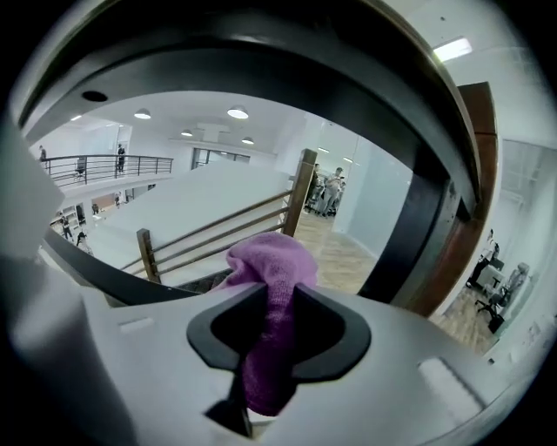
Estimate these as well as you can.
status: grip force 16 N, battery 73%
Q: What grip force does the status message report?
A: The reported grip force is 16 N.
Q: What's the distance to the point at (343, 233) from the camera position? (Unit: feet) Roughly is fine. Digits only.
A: 10
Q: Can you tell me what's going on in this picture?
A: A gripper with black jaws holds a purple cloth in front of a dark curved frame, with a bright, multi-level indoor space with railings and people beyond.
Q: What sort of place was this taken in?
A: A bright, office-like indoor space
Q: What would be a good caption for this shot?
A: A gripper holds a purple cloth in a bright indoor space.
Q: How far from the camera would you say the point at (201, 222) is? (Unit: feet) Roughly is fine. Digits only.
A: 5
